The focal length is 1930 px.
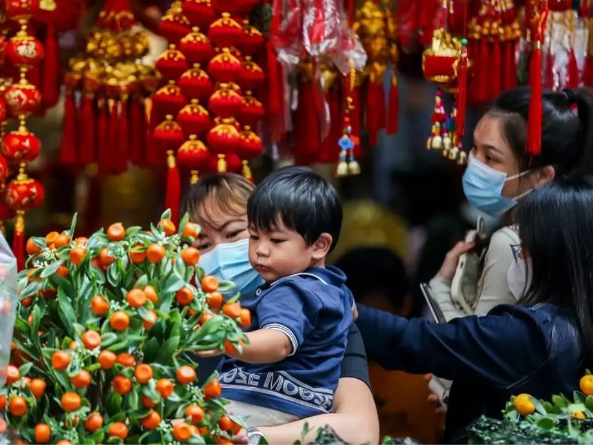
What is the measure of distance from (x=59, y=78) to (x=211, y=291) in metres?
2.36

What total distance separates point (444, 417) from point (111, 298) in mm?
2597

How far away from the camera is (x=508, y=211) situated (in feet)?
15.5

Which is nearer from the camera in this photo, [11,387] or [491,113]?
[11,387]

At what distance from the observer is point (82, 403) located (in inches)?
98.7

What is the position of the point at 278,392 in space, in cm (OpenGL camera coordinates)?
(-3, -28, -318)

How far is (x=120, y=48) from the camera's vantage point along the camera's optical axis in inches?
193

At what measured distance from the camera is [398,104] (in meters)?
5.64

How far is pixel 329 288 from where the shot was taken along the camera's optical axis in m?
3.29

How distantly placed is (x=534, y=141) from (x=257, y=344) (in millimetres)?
1380

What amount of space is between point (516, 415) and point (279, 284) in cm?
45

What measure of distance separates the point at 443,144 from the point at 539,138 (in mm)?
817

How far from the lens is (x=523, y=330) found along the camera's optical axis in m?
3.67

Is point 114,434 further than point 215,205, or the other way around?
point 215,205

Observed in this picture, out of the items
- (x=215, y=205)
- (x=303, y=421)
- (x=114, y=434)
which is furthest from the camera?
(x=215, y=205)

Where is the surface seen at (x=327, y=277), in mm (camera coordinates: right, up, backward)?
(53, -96, -3368)

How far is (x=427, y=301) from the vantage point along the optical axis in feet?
15.3

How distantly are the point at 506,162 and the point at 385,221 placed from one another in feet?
5.18

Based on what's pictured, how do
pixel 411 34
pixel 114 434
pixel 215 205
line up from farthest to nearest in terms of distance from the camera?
pixel 411 34, pixel 215 205, pixel 114 434

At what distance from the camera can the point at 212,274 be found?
3903 mm

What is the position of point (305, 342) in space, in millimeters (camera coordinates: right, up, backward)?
(15, -200, -3230)

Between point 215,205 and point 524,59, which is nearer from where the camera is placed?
point 215,205

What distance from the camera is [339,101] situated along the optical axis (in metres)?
5.16
